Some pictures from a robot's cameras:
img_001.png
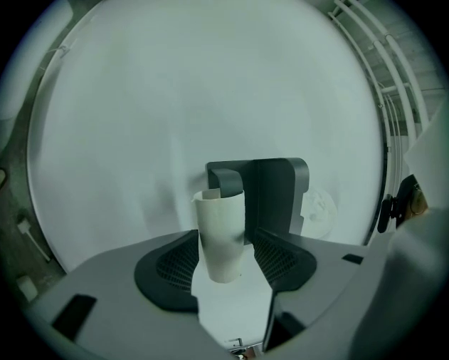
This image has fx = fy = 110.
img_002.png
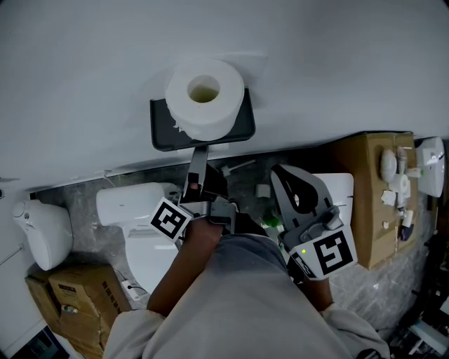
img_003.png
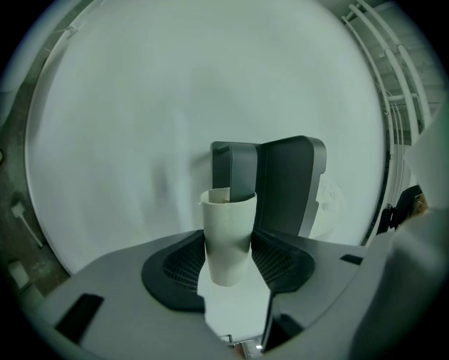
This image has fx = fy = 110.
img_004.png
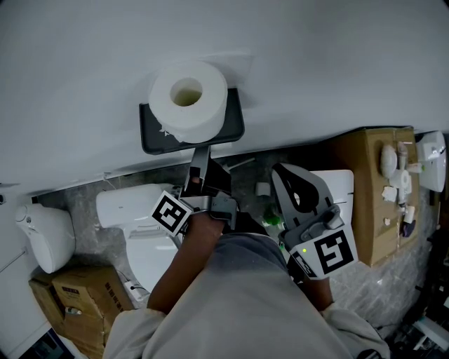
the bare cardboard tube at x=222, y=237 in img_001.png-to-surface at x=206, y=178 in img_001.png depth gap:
0.08 meters.
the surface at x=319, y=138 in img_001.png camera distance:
0.20 meters.
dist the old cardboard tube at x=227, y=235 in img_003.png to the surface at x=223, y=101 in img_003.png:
0.16 meters.
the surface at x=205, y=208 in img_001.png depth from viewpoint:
0.07 meters.
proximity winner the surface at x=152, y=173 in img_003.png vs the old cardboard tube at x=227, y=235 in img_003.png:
The old cardboard tube at x=227, y=235 in img_003.png.
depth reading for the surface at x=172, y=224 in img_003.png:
0.15 meters.
